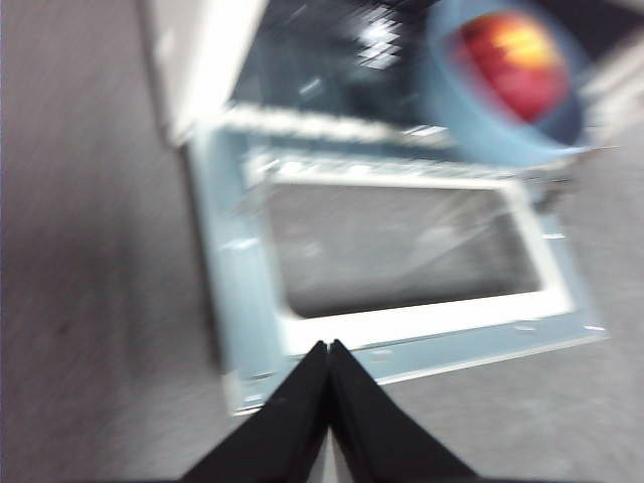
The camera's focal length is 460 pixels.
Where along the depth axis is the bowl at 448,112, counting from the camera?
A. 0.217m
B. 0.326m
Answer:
B
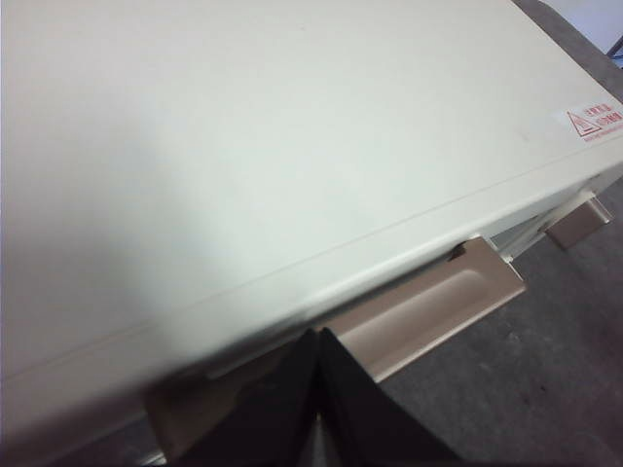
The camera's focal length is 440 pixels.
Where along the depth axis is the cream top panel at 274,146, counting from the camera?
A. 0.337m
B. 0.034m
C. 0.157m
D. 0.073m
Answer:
C
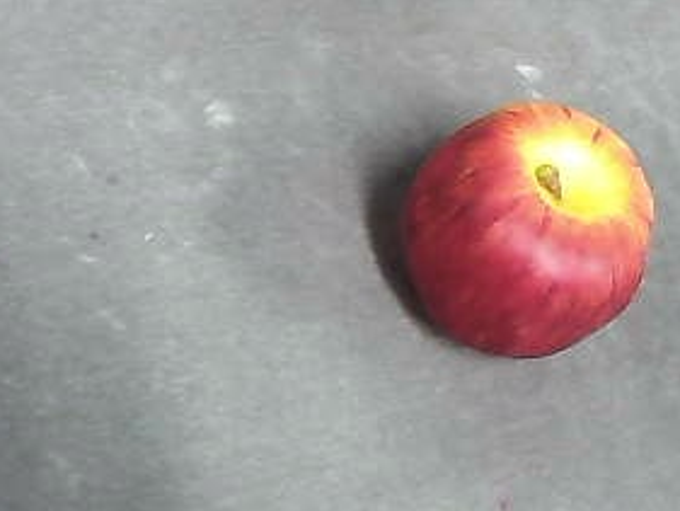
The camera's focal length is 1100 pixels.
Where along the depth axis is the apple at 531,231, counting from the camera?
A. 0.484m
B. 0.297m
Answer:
B
